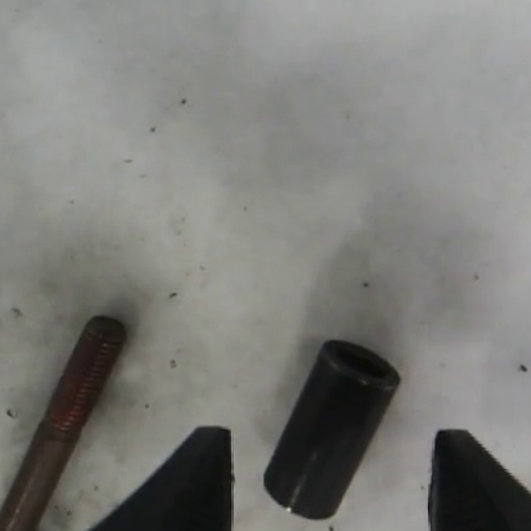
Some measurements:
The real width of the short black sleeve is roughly 1.7 centimetres.
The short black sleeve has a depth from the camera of 13.0 centimetres.
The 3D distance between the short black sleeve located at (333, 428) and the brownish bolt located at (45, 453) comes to 7.2 centimetres.
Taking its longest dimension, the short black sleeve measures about 3.7 centimetres.
